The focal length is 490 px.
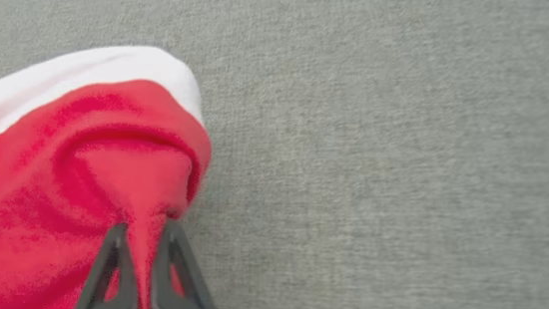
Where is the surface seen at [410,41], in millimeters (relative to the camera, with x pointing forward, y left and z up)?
(197, -48, 41)

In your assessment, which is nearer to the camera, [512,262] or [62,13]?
[512,262]

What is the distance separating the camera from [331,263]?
0.157m

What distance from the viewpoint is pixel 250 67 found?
0.199 metres

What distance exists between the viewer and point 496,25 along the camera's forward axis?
7.74 inches

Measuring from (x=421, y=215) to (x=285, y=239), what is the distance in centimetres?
4.0

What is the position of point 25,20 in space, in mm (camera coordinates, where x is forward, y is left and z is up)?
(237, 130, 72)

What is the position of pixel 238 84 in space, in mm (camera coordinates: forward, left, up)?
(196, 14, 28)

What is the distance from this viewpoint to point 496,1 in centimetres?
20.3

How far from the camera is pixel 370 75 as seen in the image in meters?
0.191

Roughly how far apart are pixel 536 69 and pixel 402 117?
4.5 centimetres

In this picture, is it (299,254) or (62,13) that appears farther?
(62,13)

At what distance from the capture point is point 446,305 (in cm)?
15.0

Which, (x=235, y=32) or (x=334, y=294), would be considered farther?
(x=235, y=32)

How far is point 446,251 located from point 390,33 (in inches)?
3.34

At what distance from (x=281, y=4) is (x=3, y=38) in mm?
144

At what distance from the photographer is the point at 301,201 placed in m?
0.168

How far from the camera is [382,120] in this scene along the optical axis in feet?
0.593

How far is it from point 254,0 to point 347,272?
12.4 centimetres

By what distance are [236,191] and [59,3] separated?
151 mm

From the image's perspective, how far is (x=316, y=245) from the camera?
0.161m
